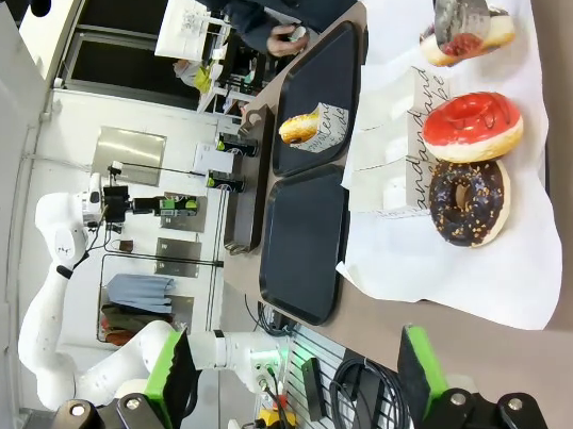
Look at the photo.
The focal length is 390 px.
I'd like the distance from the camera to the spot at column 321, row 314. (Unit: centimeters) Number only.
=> 57.0
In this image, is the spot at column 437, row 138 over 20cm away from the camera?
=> Yes
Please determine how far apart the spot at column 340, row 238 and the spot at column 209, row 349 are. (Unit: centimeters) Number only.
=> 58.6
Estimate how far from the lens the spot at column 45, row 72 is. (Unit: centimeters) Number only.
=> 332.9
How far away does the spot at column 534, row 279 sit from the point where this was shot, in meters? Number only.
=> 0.250
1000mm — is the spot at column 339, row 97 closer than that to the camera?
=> Yes
